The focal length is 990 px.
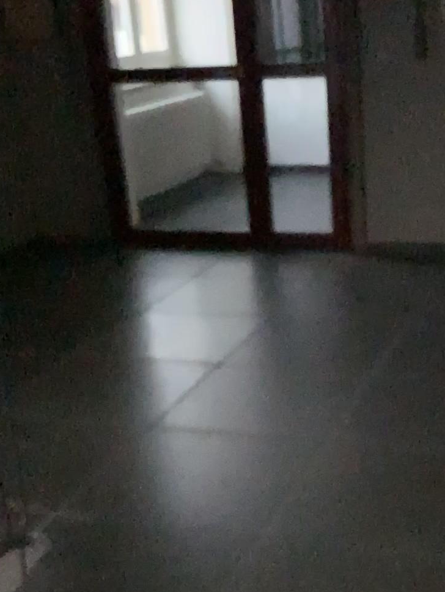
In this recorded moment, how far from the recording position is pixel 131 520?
119 inches

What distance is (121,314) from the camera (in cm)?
503

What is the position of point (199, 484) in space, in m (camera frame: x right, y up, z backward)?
(-0.08, -0.61, -3.20)

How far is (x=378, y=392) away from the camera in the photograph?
3.78 meters

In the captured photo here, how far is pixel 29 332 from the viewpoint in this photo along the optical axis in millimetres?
4920

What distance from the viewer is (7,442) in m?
3.67

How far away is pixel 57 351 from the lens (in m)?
4.61

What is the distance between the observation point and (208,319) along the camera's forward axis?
481cm

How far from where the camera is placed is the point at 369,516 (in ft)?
9.47

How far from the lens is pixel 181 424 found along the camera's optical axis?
12.0ft

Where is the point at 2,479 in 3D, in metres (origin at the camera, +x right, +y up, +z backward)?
(-0.74, -0.62, -3.37)
